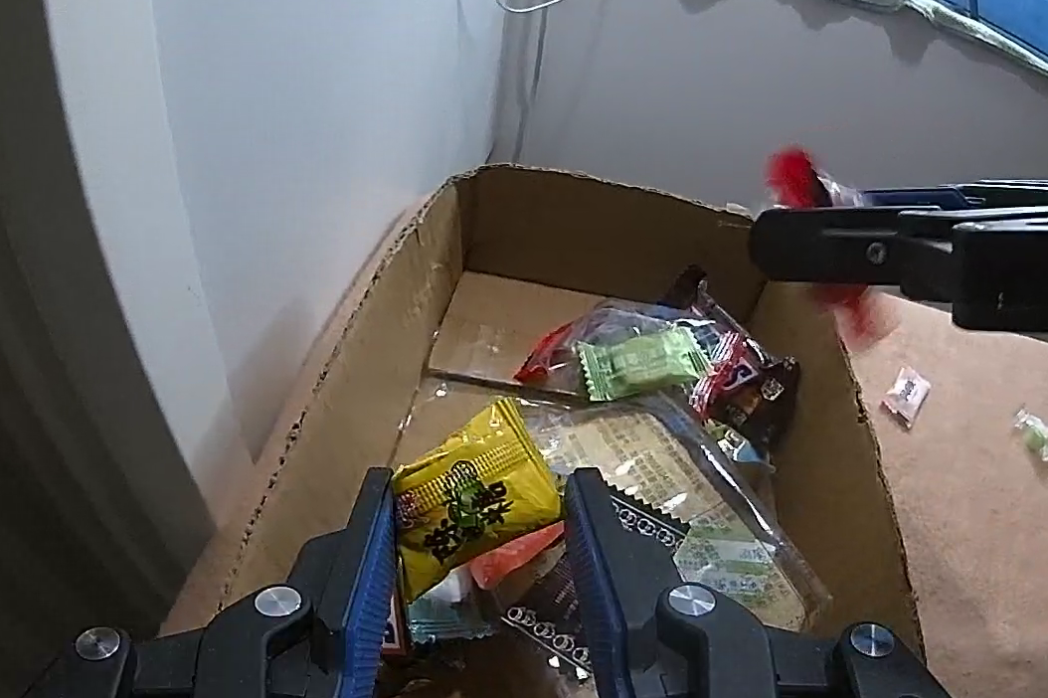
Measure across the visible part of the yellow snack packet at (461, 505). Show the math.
Actual span ≈ 2.2 cm
Edges: (430, 450), (487, 551)
Span in the image = √((487 - 430)² + (551 - 450)²) = 116 px
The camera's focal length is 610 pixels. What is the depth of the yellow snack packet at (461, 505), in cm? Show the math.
Distance = focal length · actual span / span in the image = 610 · 2.2 / 116 = 11.6 cm
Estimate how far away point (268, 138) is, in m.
0.204
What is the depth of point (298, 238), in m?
0.252
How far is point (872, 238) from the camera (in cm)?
11.6
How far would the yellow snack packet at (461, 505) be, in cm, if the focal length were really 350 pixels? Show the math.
Distance = focal length · actual span / span in the image = 350 · 2.2 / 116 = 6.6 cm
